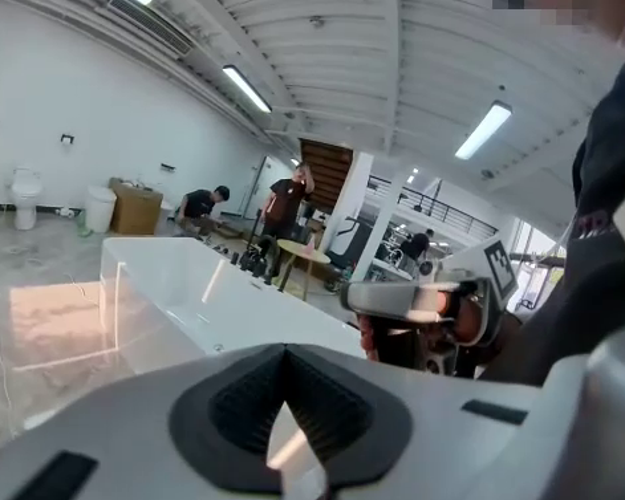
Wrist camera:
Pixel column 183, row 255 nearer to the lens than pixel column 159, row 133?
[1] No
[2] Yes
-> [2] Yes
Pixel column 231, row 236 nearer to the lens than pixel column 308, row 82?
[1] Yes
[2] No
-> [2] No
Pixel column 94, row 251 nearer to the lens than pixel column 157, row 299?
[1] Yes
[2] No
-> [2] No
Could you estimate how far pixel column 393, row 155 is from the camera?
[1] 6.89m
[2] 3.23m
[3] 2.21m
[4] 4.72m
-> [2] 3.23m
